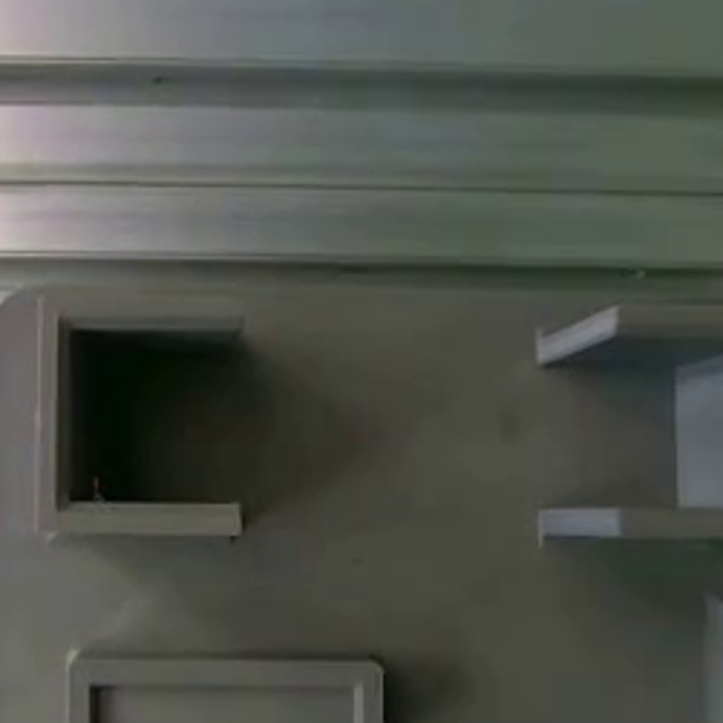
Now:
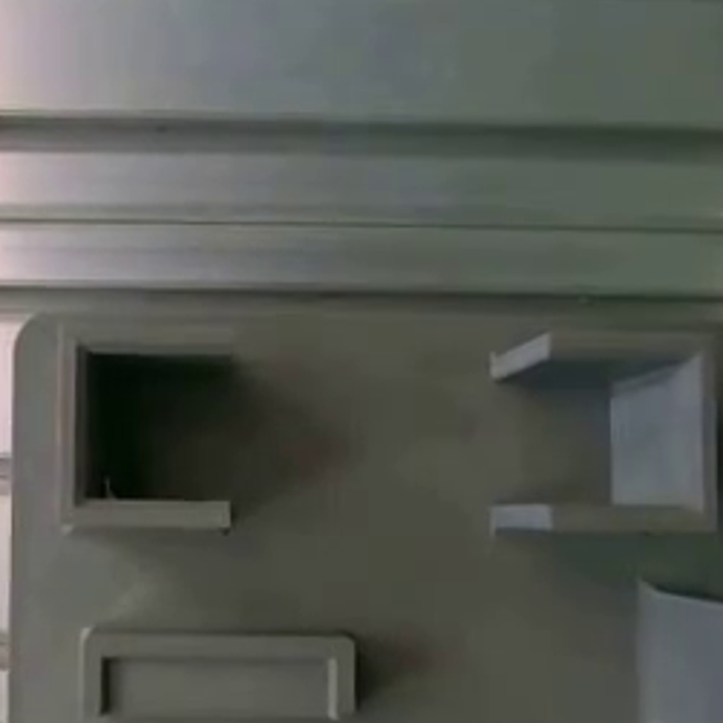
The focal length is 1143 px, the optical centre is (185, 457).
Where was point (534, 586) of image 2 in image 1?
[588, 601]
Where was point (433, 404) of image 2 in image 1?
[472, 392]
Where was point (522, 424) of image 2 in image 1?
[574, 416]
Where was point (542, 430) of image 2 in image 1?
[597, 422]
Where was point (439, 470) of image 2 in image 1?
[478, 468]
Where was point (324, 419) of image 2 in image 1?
[346, 409]
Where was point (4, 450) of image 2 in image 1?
out of view
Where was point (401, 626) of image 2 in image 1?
[436, 647]
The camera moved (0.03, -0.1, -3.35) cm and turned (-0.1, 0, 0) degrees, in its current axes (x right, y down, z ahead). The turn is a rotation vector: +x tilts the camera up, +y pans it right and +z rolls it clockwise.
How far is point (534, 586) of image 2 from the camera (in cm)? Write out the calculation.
In image 1: (588, 601)
Lens distortion: small
With the camera's turn undone = (588, 601) rotated by (0.1, 0, 0) degrees = (588, 599)
Parallax in x = 588 - 534 = 54 px
Pixels from centre = 588 - 185 = 403 px
Depth = (focal length * move right - pixels from centre * move ahead) / parallax = (1143 * 0.03 - 403 * (-3.35)) / 54 = (34.29 - (-1350.05)) / 54 = 1384.34 / 54 = 25.6 cm
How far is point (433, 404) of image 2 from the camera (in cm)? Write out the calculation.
In image 1: (472, 392)
Lens distortion: small
With the camera's turn undone = (472, 392) rotated by (0.1, 0, 0) degrees = (472, 390)
Parallax in x = 472 - 433 = 39 px
Pixels from centre = 472 - 185 = 287 px
Depth = (focal length * move right - pixels from centre * move ahead) / parallax = (1143 * 0.03 - 287 * (-3.35)) / 39 = (34.29 - (-961.45)) / 39 = 995.74 / 39 = 25.5 cm
